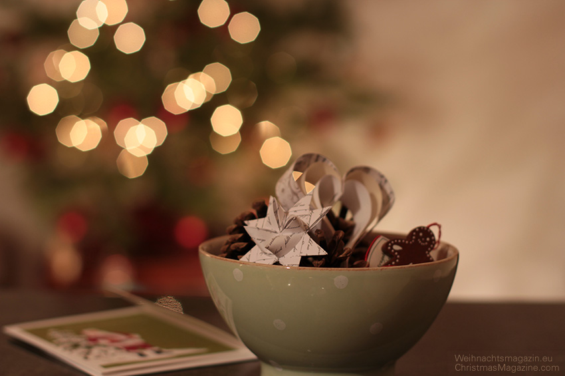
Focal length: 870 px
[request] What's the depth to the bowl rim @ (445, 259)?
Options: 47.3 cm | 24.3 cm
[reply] 47.3 cm
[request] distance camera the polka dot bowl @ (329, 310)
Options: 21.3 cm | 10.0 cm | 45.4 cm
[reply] 45.4 cm
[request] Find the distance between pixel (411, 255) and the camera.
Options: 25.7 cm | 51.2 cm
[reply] 51.2 cm
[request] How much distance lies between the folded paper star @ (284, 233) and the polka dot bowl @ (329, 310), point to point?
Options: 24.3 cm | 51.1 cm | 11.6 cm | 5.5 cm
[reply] 5.5 cm
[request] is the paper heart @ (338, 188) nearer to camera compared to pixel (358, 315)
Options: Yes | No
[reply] No
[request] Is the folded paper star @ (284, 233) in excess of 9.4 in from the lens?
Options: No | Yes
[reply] Yes
